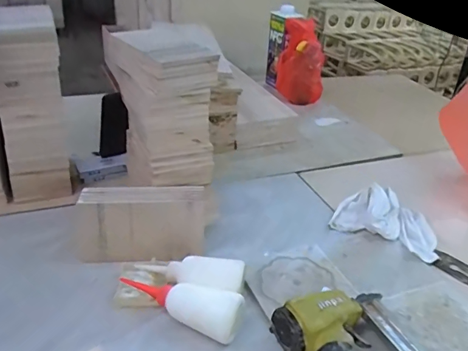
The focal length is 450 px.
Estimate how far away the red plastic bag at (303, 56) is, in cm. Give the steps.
Endpoints: (303, 19), (299, 105)
Physical size ≈ 26.2 cm
Apparent size = √((303 − 299)² + (105 − 19)²) = 86 px
Distance from the camera = focal length × physical size / apparent size = 450 × 26.2 / 86 = 137.1 cm
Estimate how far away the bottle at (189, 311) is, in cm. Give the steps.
Endpoints: (119, 280), (244, 305)
Physical size ≈ 17.4 cm
Apparent size = √((244 − 119)² + (305 − 280)²) = 127 px
Distance from the camera = focal length × physical size / apparent size = 450 × 17.4 / 127 = 61.7 cm
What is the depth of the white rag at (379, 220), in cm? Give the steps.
Endpoints: (331, 217), (439, 257)
Physical size ≈ 21.3 cm
Apparent size = √((439 − 331)² + (257 − 217)²) = 115 px
Distance from the camera = focal length × physical size / apparent size = 450 × 21.3 / 115 = 83.3 cm
